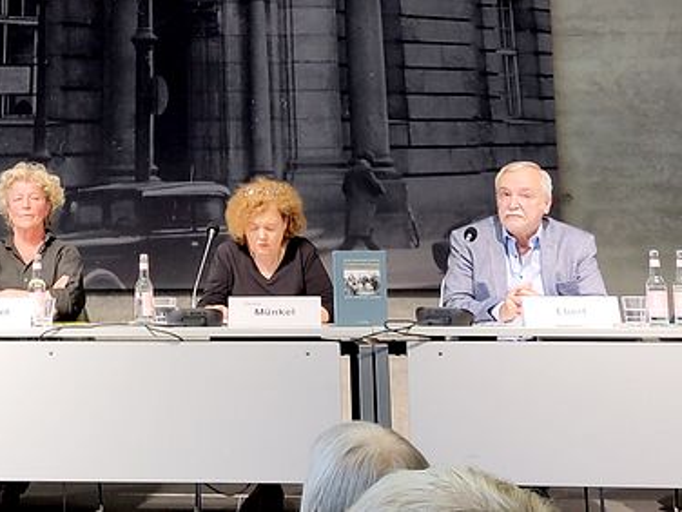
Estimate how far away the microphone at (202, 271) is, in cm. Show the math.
Edges: (209, 227), (214, 326)
True size across the view ≈ 25.7 cm
Size in pixels = √((214 − 209)² + (326 − 227)²) = 99 px
Focal length ≈ 1070 px
Depth = focal length × true size / size in pixels = 1070 × 25.7 / 99 = 277.8 cm
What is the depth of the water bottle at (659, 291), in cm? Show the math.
Edges: (652, 248), (660, 324)
True size across the view ≈ 19.7 cm
Size in pixels = √((660 − 652)² + (324 − 248)²) = 76 px
Depth = focal length × true size / size in pixels = 1070 × 19.7 / 76 = 277.4 cm
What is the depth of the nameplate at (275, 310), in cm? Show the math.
Edges: (227, 312), (323, 312)
True size across the view ≈ 24.9 cm
Size in pixels = 323 − 227 = 96 px
Depth = focal length × true size / size in pixels = 1070 × 24.9 / 96 = 277.5 cm
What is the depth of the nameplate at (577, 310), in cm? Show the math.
Edges: (522, 312), (621, 312)
True size across the view ≈ 24.7 cm
Size in pixels = 621 − 522 = 99 px
Depth = focal length × true size / size in pixels = 1070 × 24.7 / 99 = 267.0 cm
